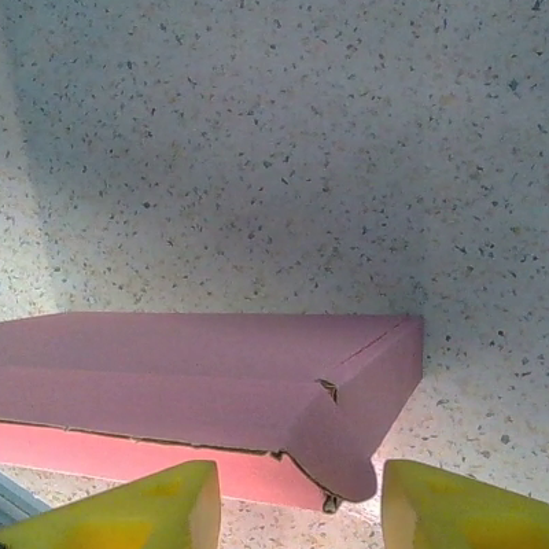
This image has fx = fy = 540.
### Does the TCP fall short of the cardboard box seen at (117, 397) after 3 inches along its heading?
no

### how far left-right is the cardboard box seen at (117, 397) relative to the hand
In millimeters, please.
44 millimeters left

